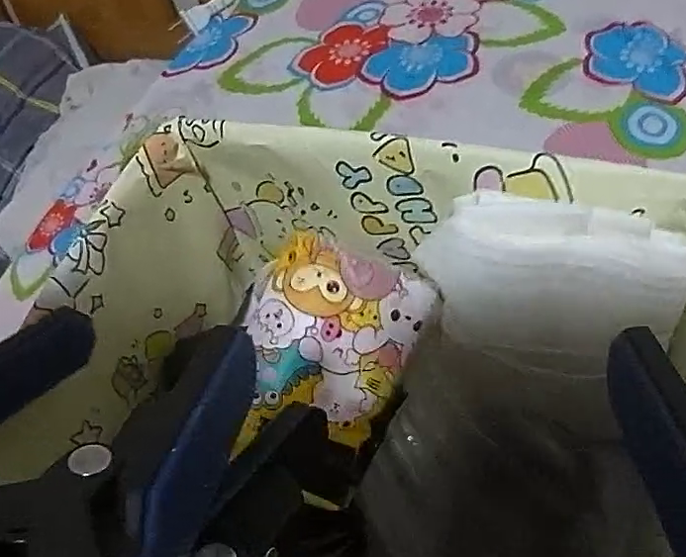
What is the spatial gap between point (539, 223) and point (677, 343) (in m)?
0.06

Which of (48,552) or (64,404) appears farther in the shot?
(64,404)

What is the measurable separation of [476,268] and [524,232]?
0.02 m

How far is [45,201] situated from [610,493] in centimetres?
48.2

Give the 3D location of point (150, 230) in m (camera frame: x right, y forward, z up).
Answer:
(-0.068, 0.209, 0.015)

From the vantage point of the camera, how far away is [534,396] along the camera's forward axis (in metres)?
0.19

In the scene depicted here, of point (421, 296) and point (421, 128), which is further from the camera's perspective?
point (421, 128)

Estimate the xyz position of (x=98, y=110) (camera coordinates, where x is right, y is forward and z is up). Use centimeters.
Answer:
(-25.7, 57.8, 16.2)

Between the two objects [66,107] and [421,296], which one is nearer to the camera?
[421,296]

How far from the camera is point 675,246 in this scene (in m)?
0.15

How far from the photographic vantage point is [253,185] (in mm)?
217

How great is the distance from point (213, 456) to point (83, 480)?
2.4 cm

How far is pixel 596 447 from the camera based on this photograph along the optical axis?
0.20m

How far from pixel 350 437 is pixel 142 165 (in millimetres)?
114

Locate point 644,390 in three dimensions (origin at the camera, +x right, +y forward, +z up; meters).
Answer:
(0.048, 0.090, -0.020)

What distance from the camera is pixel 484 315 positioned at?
0.17 m

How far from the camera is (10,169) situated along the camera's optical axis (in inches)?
29.43

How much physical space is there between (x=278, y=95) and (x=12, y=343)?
0.878 ft

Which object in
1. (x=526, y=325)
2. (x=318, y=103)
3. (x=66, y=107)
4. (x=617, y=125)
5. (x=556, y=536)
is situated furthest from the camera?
(x=66, y=107)

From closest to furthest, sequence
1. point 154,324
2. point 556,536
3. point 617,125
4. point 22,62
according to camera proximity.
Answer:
point 556,536
point 154,324
point 617,125
point 22,62

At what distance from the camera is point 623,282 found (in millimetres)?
151

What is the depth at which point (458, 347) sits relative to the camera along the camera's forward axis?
0.18 meters

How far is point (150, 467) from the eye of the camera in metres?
0.08
